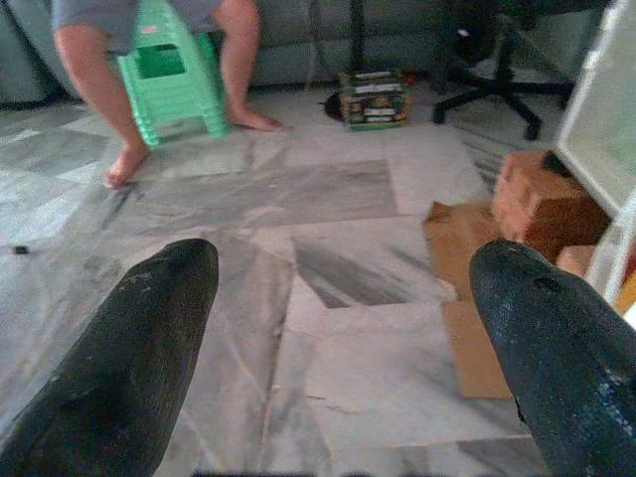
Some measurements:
Q1. Tell me how far it is between pixel 401,327 and pixel 429,269. I need it in mm.
A1. 186

Q2. Can you see the carton? Reply YES or NO.
A2. YES.

